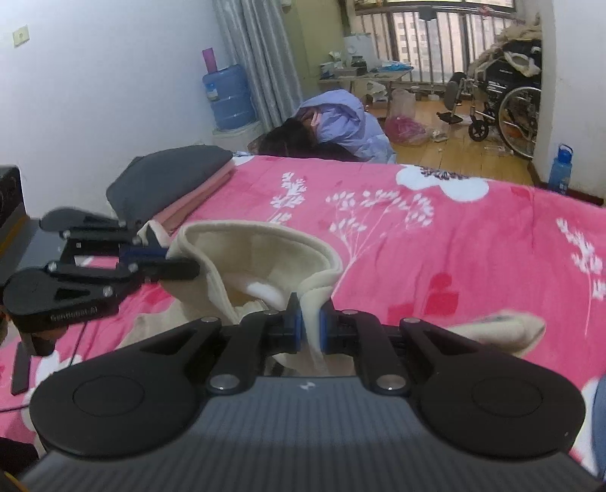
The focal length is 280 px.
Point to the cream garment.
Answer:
(261, 257)

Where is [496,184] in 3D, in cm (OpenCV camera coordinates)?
(39.5, -13.2, 48.6)

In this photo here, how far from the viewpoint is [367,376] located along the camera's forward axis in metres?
0.06

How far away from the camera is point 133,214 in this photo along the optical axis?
21.15 inches

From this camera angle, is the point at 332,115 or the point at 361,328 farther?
the point at 332,115

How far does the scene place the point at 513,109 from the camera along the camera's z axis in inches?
45.06

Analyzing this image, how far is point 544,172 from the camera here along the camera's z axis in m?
0.97

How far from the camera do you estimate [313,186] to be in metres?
0.61

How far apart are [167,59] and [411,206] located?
170.6 cm

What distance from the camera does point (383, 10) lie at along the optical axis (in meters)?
2.57

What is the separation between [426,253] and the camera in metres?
0.40

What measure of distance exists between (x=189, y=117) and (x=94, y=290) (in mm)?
1768

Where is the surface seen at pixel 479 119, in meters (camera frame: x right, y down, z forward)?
(1.103, -0.824, 1.435)

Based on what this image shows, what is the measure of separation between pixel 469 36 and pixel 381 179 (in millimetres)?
3395

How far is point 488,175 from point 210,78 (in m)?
1.89

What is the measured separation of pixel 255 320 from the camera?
0.09 meters

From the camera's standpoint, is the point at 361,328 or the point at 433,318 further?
the point at 433,318

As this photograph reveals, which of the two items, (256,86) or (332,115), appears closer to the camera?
(332,115)
